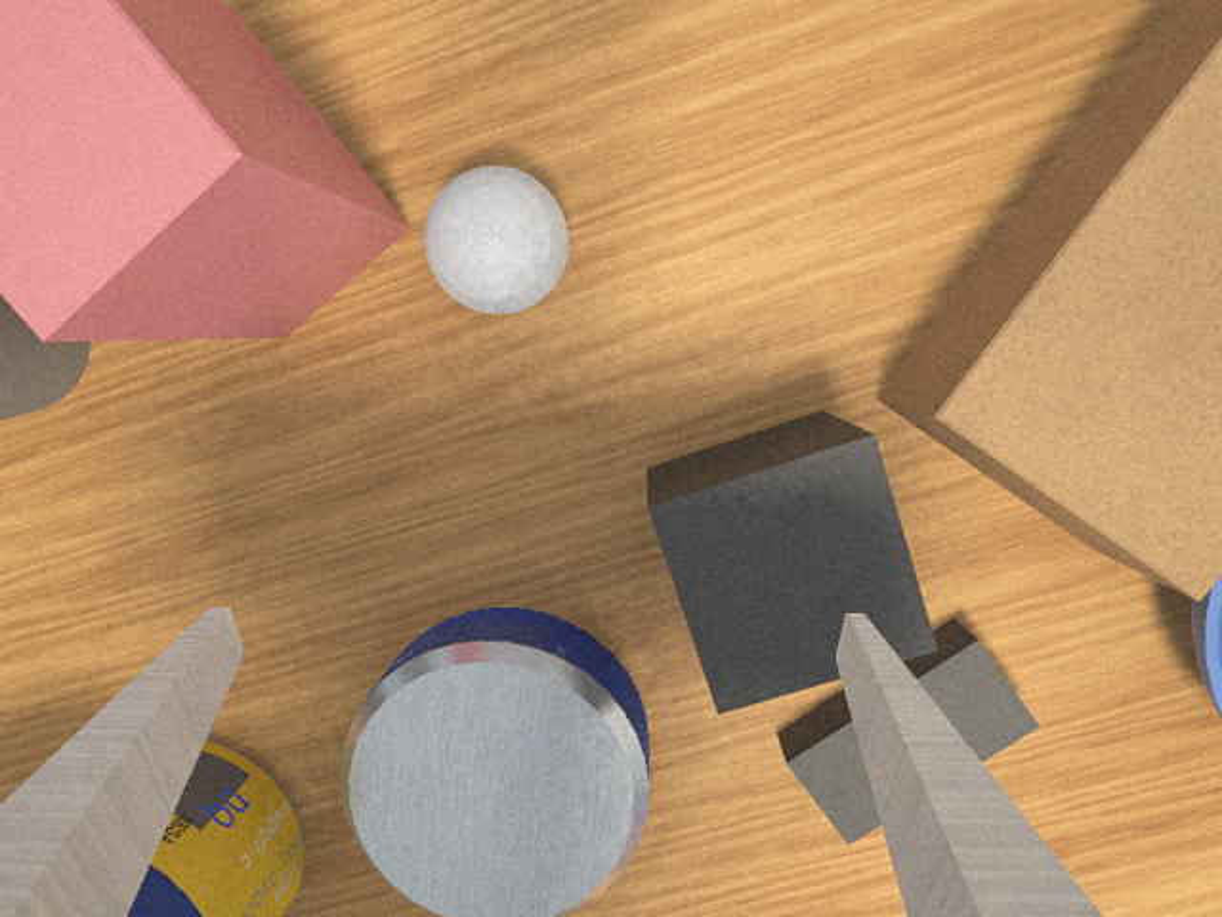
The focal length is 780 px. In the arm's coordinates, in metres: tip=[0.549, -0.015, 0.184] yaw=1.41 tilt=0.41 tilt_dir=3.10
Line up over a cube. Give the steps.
Cube: at (785, 554)
Where the gripper would land: (586, 502)
Gap right in the picture ≈ 0.049 m
Gap up in the picture ≈ 0.001 m
Picture right, in the arm's axes = (cos(yaw), sin(yaw)) = (cos(1.41), sin(1.41)) = (0.160, 0.987)
Picture up, in the arm's axes = (-sin(yaw), cos(yaw)) = (-0.987, 0.160)
Move = gap right × picture right + gap up × picture up = 0.049 × (0.160, 0.987) + 0.001 × (-0.987, 0.160) = (0.007, 0.049) m
Goal = tip + move = (0.549, -0.015) + (0.007, 0.049) = (0.556, 0.034) m
Distance to move = √(0.007² + 0.049²) = 0.049 m
Lined up to begin with (within 0.02 m)? 0.049 ≥ 0.02, so no
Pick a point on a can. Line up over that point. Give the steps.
Can: at (499, 767)
Where the gripper would land: (586, 502)
Gap right in the picture ≈ -0.020 m
Gap up in the picture ≈ -0.065 m
Picture right, in the arm's axes = (cos(yaw), sin(yaw)) = (cos(1.41), sin(1.41)) = (0.160, 0.987)
Picture up, in the arm's axes = (-sin(yaw), cos(yaw)) = (-0.987, 0.160)
Move = gap right × picture right + gap up × picture up = -0.020 × (0.160, 0.987) + (-0.065) × (-0.987, 0.160) = (0.061, -0.030) m
Goal = tip + move = (0.549, -0.015) + (0.061, -0.030) = (0.610, -0.045) m
Distance to move = √(0.061² + (-0.030)²) = 0.068 m
Lined up to begin with (within 0.02 m)? 0.068 ≥ 0.02, so no
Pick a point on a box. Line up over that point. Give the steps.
Box: at (168, 178)
Where the gripper would land: (586, 502)
Gap right in the picture ≈ -0.063 m
Gap up in the picture ≈ 0.074 m
Picture right, in the arm's axes = (cos(yaw), sin(yaw)) = (cos(1.41), sin(1.41)) = (0.160, 0.987)
Picture up, in the arm's axes = (-sin(yaw), cos(yaw)) = (-0.987, 0.160)
Move = gap right × picture right + gap up × picture up = -0.063 × (0.160, 0.987) + 0.074 × (-0.987, 0.160) = (-0.083, -0.050) m
Goal = tip + move = (0.549, -0.015) + (-0.083, -0.050) = (0.466, -0.065) m
Distance to move = √((-0.083)² + (-0.050)²) = 0.097 m
Lined up to begin with (within 0.02 m)? 0.097 ≥ 0.02, so no
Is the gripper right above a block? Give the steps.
Block: at (957, 692)
Where the gripper would land: (586, 502)
Gap right in the picture ≈ 0.105 m
Gap up in the picture ≈ -0.048 m
Picture right, in the arm's axes = (cos(yaw), sin(yaw)) = (cos(1.41), sin(1.41)) = (0.160, 0.987)
Picture up, in the arm's axes = (-sin(yaw), cos(yaw)) = (-0.987, 0.160)
Move = gap right × picture right + gap up × picture up = 0.105 × (0.160, 0.987) + (-0.048) × (-0.987, 0.160) = (0.064, 0.096) m
Goal = tip + move = (0.549, -0.015) + (0.064, 0.096) = (0.613, 0.081) m
Distance to move = √(0.064² + 0.096²) = 0.115 m
Lined up (within 0.02 m)? 0.115 ≥ 0.02, so no
